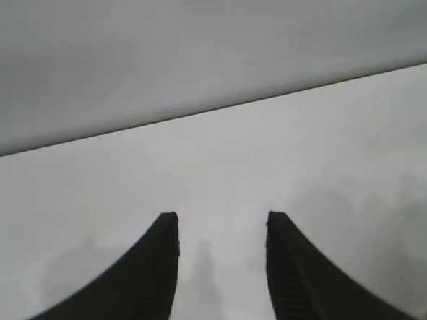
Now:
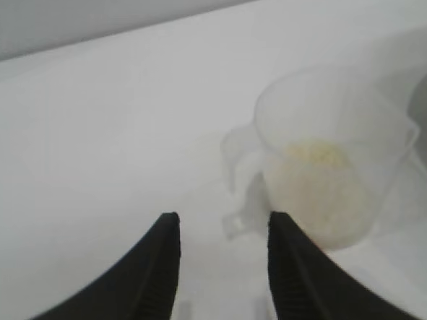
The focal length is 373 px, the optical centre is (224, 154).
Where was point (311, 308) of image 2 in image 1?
on the gripper
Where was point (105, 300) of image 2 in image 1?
on the gripper
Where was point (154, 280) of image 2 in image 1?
on the gripper
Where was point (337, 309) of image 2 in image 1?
on the gripper
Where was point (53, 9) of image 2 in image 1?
out of view
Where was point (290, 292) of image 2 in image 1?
on the gripper
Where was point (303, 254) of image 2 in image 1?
on the gripper
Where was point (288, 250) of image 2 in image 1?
on the gripper
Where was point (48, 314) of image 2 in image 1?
on the gripper
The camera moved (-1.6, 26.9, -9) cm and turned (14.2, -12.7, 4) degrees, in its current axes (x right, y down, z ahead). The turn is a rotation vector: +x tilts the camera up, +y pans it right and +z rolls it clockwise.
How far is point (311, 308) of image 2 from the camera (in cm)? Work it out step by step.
In image 1: it moves with the camera, so can't triangulate
Depth by eye ≈ 7.4 cm
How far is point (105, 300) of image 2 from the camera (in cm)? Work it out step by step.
In image 1: it moves with the camera, so can't triangulate
Depth by eye ≈ 7.2 cm
